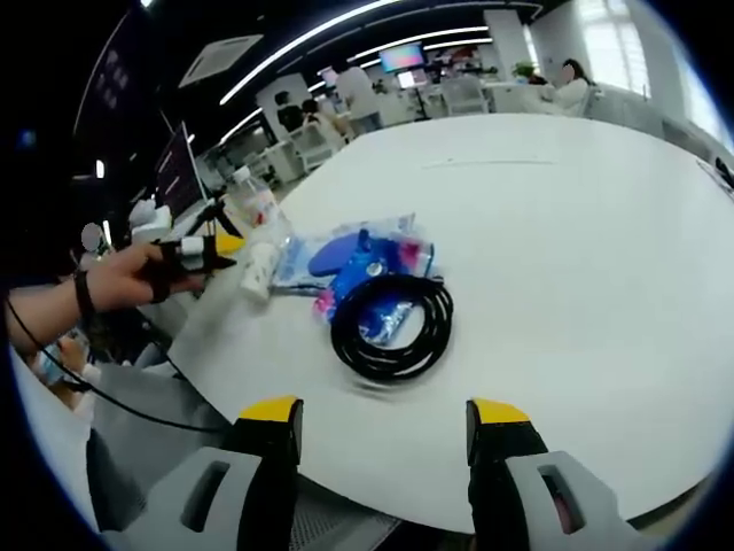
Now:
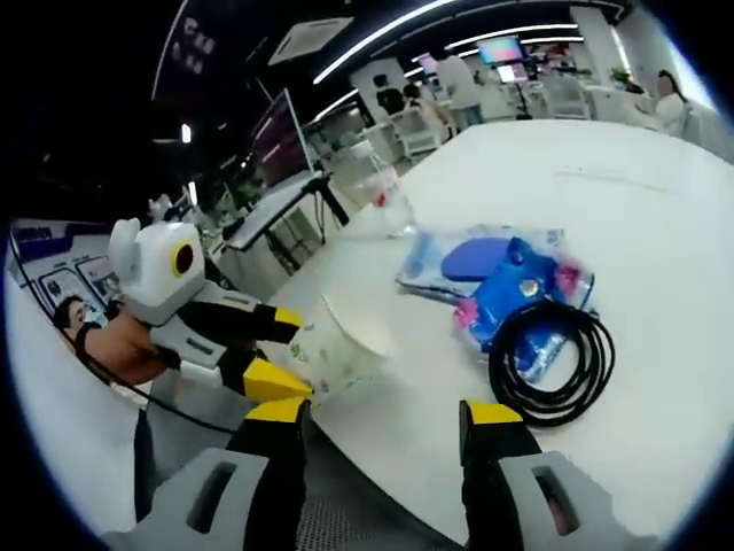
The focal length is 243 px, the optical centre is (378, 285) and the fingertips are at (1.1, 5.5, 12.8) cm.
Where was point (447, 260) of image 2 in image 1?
[314, 259]
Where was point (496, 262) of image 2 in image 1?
[350, 253]
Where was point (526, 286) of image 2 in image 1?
[373, 268]
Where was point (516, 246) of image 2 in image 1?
[365, 236]
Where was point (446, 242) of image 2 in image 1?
[315, 245]
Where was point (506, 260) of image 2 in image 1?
[358, 250]
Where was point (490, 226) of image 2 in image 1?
[351, 224]
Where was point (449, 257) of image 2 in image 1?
[315, 257]
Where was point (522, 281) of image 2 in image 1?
[369, 265]
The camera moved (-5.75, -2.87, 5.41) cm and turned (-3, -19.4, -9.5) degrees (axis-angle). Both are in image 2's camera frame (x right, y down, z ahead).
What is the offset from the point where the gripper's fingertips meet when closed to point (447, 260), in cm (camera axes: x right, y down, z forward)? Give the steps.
In image 1: (314, 259)
Lens distortion: too large to triangulate
Estimated depth ≈ 30.6 cm
Right of the camera ≈ 9.0 cm
Down from the camera ≈ -3.4 cm
From the fingertips = (right, down, depth) - fingertips = (9.0, -3.4, 30.6) - (1.1, 5.5, 12.8) = (7.9, -8.9, 17.8) cm
Would closing now pinch that exact spot? no
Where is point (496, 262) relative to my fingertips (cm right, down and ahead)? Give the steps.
In image 1: (350, 253)
Lens distortion: too large to triangulate
Estimated depth ≈ 26.0 cm
Right of the camera ≈ 13.7 cm
Down from the camera ≈ -2.8 cm
From the fingertips = (right, down, depth) - fingertips = (13.7, -2.8, 26.0) - (1.1, 5.5, 12.8) = (12.6, -8.3, 13.2) cm
Would closing now pinch that exact spot? no
